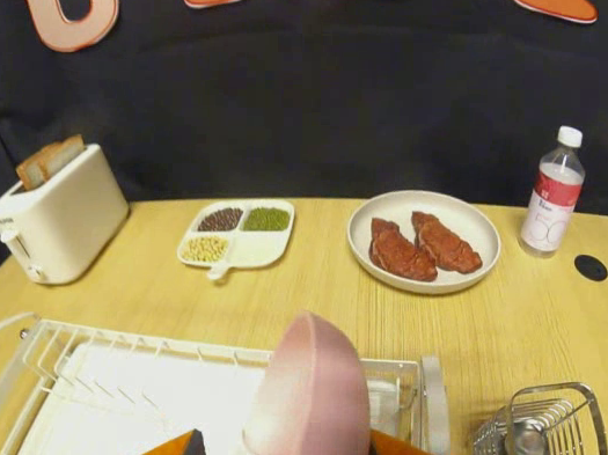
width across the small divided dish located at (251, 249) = 15.5 cm
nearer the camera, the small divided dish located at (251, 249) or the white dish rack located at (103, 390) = the white dish rack
